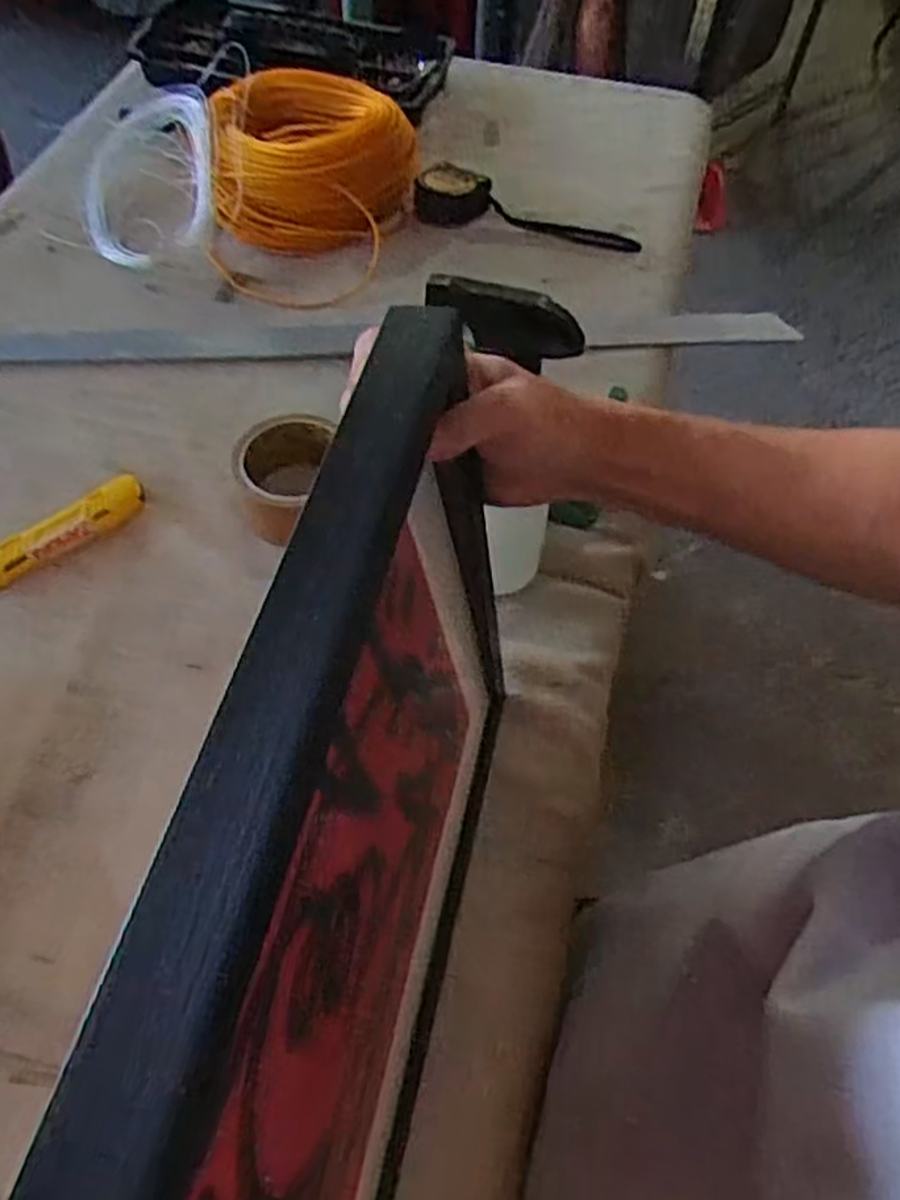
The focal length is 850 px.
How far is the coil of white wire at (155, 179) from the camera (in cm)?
88.4
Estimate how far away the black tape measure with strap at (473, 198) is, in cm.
88.8
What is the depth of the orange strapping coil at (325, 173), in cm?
86.7
